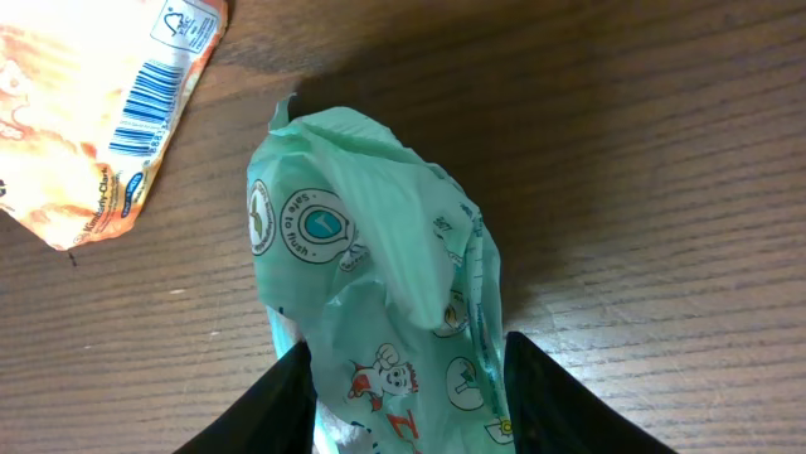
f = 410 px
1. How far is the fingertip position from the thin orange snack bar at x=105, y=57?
roughly 0.093 m
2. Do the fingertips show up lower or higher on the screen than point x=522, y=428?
higher
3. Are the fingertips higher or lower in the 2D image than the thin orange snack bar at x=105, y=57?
lower
